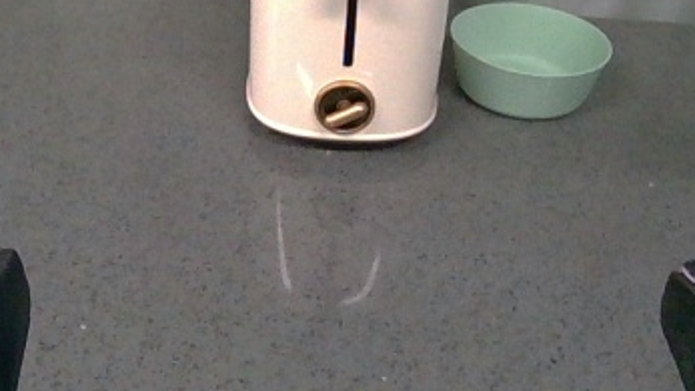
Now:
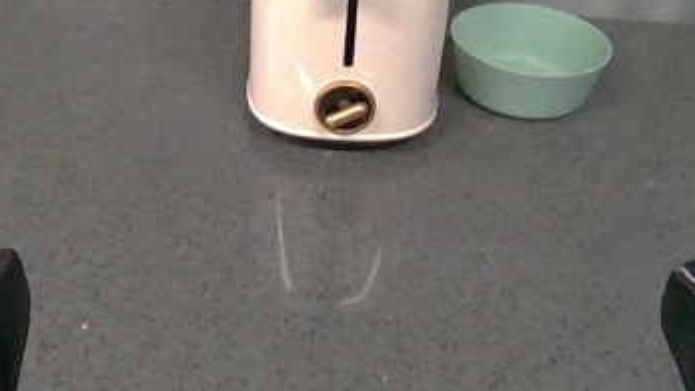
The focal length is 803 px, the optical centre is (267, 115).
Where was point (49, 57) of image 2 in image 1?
[48, 57]
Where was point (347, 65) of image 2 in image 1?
[347, 64]
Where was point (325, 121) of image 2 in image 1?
[324, 121]
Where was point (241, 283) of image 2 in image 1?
[240, 284]
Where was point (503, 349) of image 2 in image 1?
[503, 350]
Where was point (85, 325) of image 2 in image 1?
[84, 326]
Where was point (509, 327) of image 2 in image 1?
[509, 328]
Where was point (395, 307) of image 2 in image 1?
[395, 308]
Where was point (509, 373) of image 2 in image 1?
[509, 374]
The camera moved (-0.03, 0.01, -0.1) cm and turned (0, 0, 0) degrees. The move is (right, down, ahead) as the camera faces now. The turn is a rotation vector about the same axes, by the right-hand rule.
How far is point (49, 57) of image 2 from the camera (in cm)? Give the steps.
Same point in image 1: (48, 57)
Lens distortion: small
Without the rotation = (48, 57) rotated by (0, 0, 0) degrees = (48, 57)
Parallax in x = 48 - 49 = -1 px, too small to triangulate
Estimated depth: about 68.0 cm
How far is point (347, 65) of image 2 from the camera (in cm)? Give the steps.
Same point in image 1: (347, 64)
Lens distortion: small
Without the rotation = (347, 64) rotated by (0, 0, 0) degrees = (347, 64)
Parallax in y = 64 - 65 = -1 px, too small to triangulate
Estimated depth: about 51.1 cm
